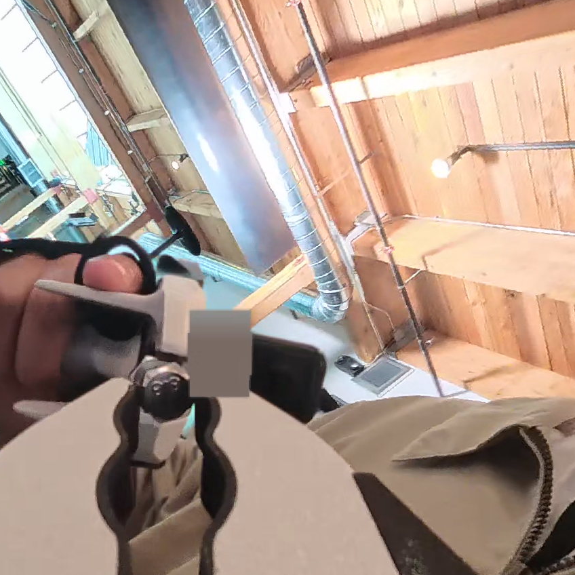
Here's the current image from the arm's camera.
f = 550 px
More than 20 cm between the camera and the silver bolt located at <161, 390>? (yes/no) no
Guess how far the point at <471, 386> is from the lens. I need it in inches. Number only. 174.2
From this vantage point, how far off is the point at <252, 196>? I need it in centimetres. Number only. 467.8
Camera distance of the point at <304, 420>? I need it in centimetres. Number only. 28.6
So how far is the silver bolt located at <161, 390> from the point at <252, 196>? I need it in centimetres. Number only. 461.3
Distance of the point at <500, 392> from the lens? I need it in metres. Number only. 4.256
